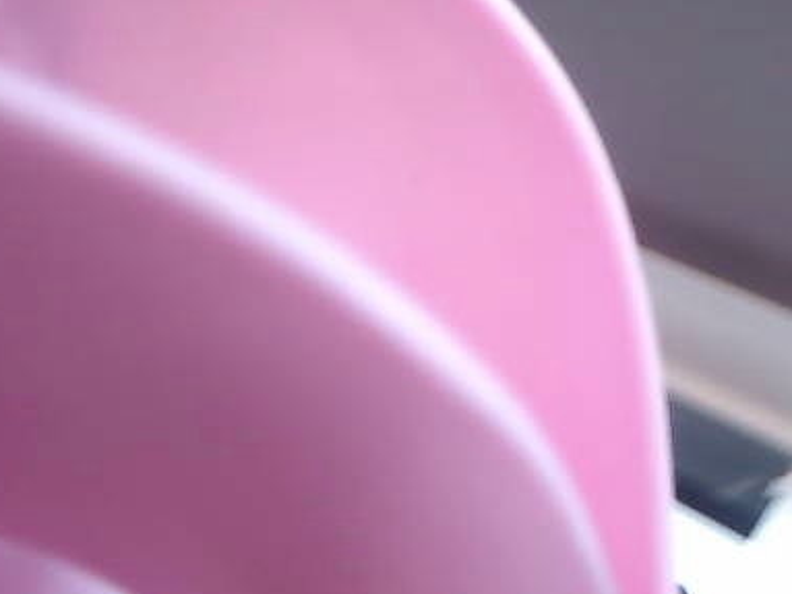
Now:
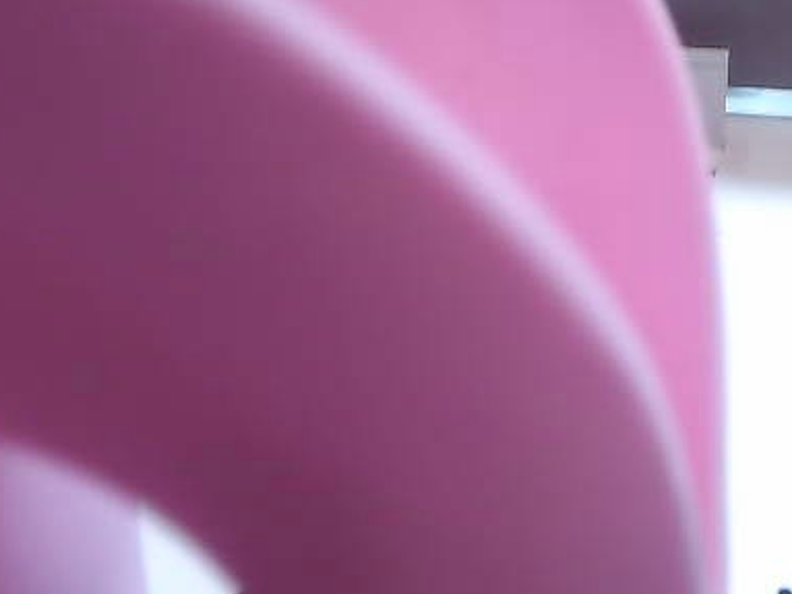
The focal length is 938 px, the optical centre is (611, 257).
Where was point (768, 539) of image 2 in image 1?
out of view
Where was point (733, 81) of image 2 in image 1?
out of view
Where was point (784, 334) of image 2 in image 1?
out of view
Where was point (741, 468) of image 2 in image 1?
out of view
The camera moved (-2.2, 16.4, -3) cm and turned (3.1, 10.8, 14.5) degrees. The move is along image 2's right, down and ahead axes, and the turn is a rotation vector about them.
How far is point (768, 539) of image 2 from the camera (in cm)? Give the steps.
In image 1: out of view, so can't triangulate
Estimated depth ≈ 27.6 cm
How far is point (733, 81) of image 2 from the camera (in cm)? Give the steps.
In image 1: out of view, so can't triangulate
Estimated depth ≈ 56.2 cm
